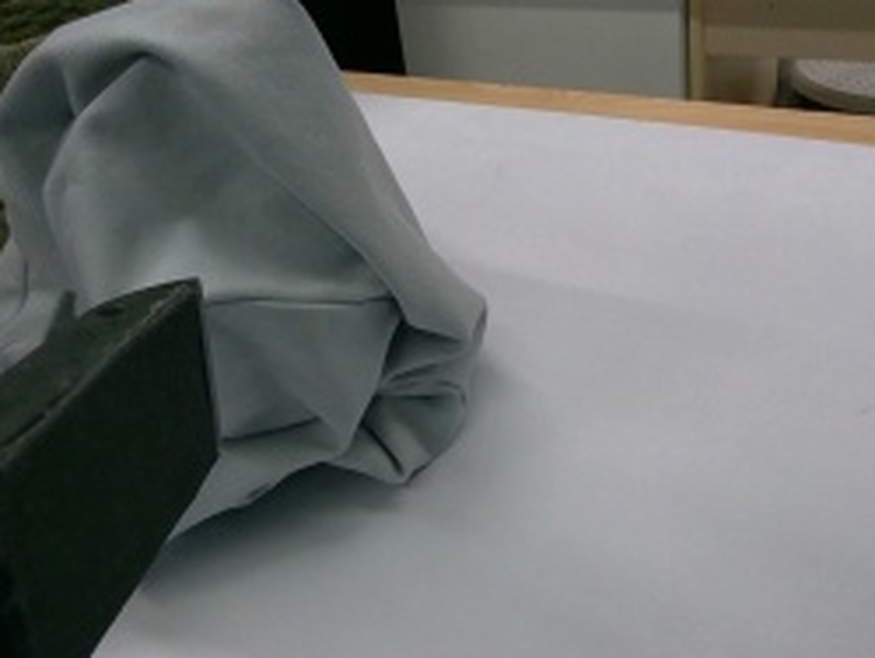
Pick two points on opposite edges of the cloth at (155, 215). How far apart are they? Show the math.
Real size ≈ 15.0 cm
Edges: (47, 40), (307, 463)
Size in the image = √((307 - 47)² + (463 - 40)²) = 497 px
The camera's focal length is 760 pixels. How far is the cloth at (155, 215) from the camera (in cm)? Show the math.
Depth = focal length × real size / size in the image = 760 × 15.0 / 497 = 22.9 cm
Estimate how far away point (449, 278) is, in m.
0.257
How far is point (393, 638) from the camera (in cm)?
20.8
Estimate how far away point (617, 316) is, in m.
0.323
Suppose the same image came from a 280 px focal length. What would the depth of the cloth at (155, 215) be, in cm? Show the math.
Depth = focal length × real size / size in the image = 280 × 15.0 / 497 = 8.5 cm
